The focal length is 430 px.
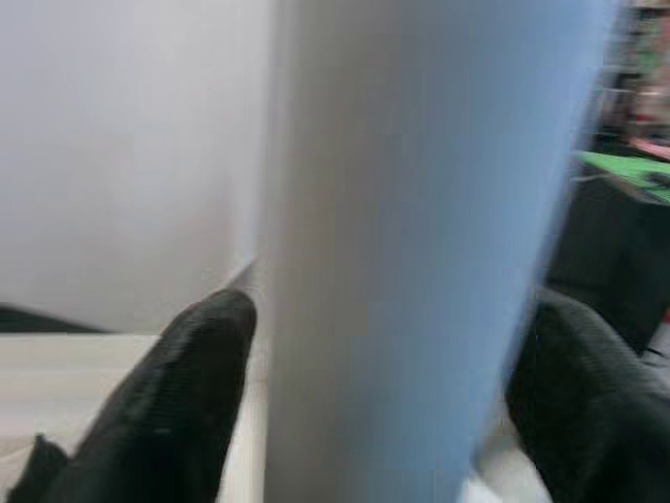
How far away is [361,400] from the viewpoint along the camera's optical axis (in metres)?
0.063

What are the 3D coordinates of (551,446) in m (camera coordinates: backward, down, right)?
(-0.070, 0.032, 0.035)

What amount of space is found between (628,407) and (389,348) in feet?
0.112

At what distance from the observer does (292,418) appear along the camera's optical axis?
0.068 metres

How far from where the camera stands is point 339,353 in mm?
62

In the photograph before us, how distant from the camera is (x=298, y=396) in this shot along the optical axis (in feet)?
0.219

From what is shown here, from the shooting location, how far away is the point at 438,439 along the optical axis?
63mm

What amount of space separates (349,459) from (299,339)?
2.1cm

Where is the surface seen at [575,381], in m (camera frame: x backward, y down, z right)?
(-0.067, 0.020, 0.037)

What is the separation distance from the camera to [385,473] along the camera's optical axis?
67 millimetres

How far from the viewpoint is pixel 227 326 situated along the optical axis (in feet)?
0.261

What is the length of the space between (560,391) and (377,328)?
0.033m

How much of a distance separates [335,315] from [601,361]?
0.137 ft

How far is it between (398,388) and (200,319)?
3.8 centimetres

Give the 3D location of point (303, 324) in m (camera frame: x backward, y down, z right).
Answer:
(-0.065, 0.011, -0.005)

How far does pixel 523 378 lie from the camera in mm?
74

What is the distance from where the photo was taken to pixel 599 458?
0.061 metres
